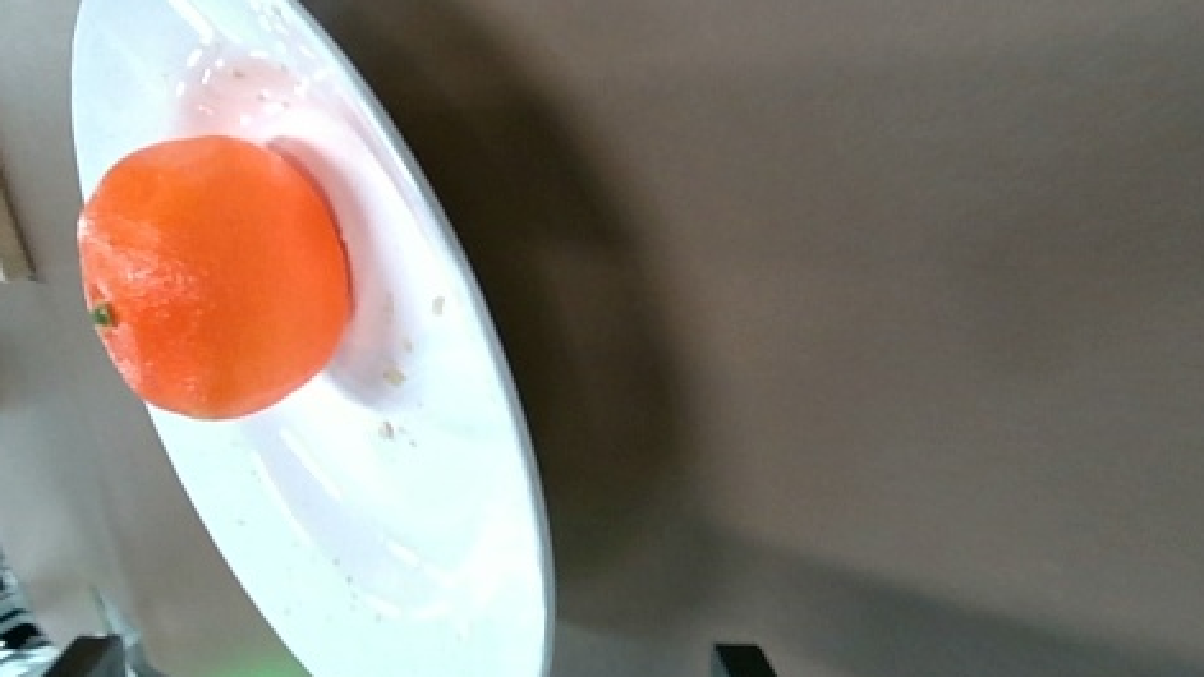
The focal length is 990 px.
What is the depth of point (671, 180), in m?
0.17
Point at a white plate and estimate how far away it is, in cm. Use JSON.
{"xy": [369, 504], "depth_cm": 28.9}
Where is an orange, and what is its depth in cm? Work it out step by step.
Pixel: (216, 274)
Opposite edges: (182, 142), (249, 412)
Apparent span = √((249 − 182)² + (412 − 142)²) = 278 px
Physical span ≈ 6.8 cm
Distance from the camera = focal length × physical span / apparent span = 990 × 6.8 / 278 = 24.2 cm
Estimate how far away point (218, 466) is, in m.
0.34
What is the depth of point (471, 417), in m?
0.23
